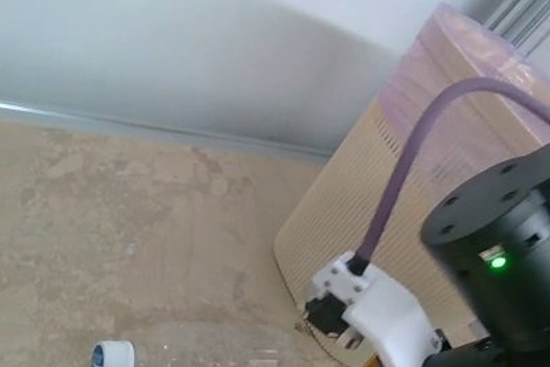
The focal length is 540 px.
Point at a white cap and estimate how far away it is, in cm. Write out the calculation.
Location: (112, 360)
Opposite edges: (90, 362), (134, 362)
Apparent size = 134 − 90 = 44 px
Physical size ≈ 3.0 cm
Depth = focal length × physical size / apparent size = 540 × 3.0 / 44 = 36.8 cm
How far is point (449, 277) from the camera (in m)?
0.216
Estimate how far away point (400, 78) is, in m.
0.472
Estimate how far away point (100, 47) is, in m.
0.603
